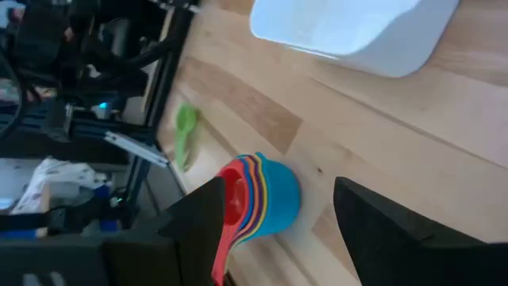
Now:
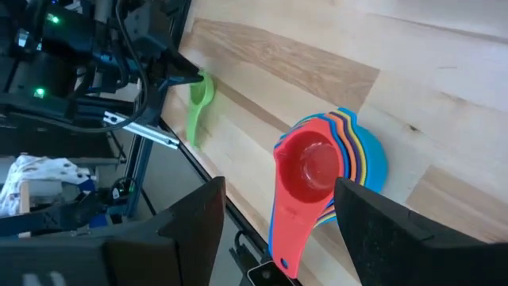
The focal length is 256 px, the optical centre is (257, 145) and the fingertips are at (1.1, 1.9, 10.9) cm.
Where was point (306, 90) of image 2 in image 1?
[255, 130]
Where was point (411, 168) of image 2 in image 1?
[316, 203]
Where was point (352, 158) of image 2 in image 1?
[258, 192]
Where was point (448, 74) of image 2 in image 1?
[343, 130]
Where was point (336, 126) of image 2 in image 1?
[249, 167]
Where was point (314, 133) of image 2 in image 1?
[235, 171]
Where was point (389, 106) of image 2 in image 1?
[306, 149]
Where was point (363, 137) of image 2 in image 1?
[271, 176]
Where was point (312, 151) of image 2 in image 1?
[239, 184]
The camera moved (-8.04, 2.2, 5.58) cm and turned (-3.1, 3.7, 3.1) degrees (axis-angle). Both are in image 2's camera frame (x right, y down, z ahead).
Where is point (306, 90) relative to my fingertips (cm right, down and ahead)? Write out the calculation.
Match in image 1: (255, 130)
Lens distortion: small
With the camera's turn undone = (255, 130) rotated by (3.1, -3.7, -3.1) degrees = (237, 117)
Parallax in x = 237 - 306 = -69 px
Pixels from centre = 237 - 257 = -20 px
Depth = (focal length * move right - pixels from centre * move ahead) / parallax = (256 * (-8.04) - (-20) * 5.58) / (-69) = (-2058.24 - (-111.6)) / (-69) = -1946.64 / (-69) = 28.2 cm
Right of the camera = (x - centre x) * depth / focal length = (306 - 257) * 28.2 / 256 = 5.4 cm
Down from the camera = (y - centre y) * depth / focal length = (90 - 145) * 28.2 / 256 = -6.1 cm
Offset = (right, down, depth) - fingertips = (5.4, -6.1, 28.2) - (1.1, 1.9, 10.9) = (4.3, -8.0, 17.3) cm
If I closed now, would that point be between the fingertips? no
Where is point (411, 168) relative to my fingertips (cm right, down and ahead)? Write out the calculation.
Match in image 1: (316, 203)
Lens distortion: small
With the camera's turn undone = (316, 203) rotated by (3.1, -3.7, -3.1) degrees = (301, 185)
Parallax in x = 301 - 411 = -110 px
Pixels from centre = 301 - 257 = 44 px
Depth = (focal length * move right - pixels from centre * move ahead) / parallax = (256 * (-8.04) - 44 * 5.58) / (-110) = (-2058.24 - 245.52) / (-110) = -2303.76 / (-110) = 20.9 cm
Right of the camera ≈ 12.7 cm
Down from the camera ≈ 2.0 cm
Offset = (right, down, depth) - fingertips = (12.7, 2.0, 20.9) - (1.1, 1.9, 10.9) = (11.6, 0.1, 10.0) cm
If I closed now, would that point be between the fingertips? no
